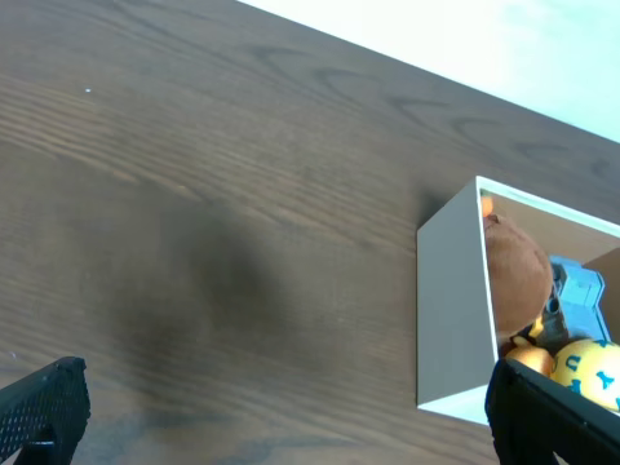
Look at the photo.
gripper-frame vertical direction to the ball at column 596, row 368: down
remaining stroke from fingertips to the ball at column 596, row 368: 0.164 meters
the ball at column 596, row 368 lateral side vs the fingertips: right
